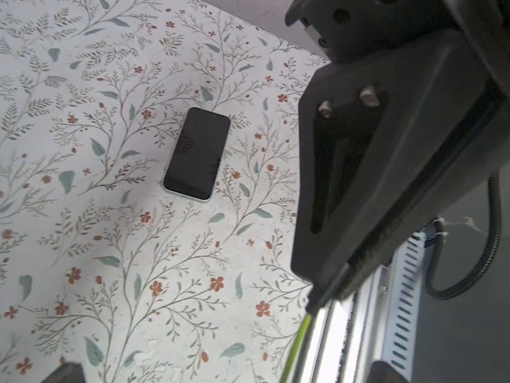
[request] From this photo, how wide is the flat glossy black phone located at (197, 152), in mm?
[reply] 65
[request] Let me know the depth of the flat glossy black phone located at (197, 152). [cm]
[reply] 44
